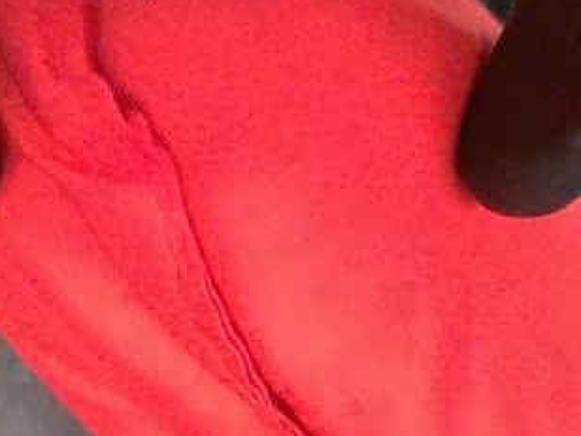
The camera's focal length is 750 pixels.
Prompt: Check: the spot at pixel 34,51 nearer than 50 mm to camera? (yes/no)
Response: No

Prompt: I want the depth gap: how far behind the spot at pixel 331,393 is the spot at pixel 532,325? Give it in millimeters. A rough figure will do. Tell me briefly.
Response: Around 21 mm, I think.

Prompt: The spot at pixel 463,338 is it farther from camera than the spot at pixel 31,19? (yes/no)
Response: Yes

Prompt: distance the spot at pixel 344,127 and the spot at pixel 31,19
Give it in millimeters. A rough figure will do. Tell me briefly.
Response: roughly 39 mm

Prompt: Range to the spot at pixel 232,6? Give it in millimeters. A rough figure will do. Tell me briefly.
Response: 82 mm from the camera.

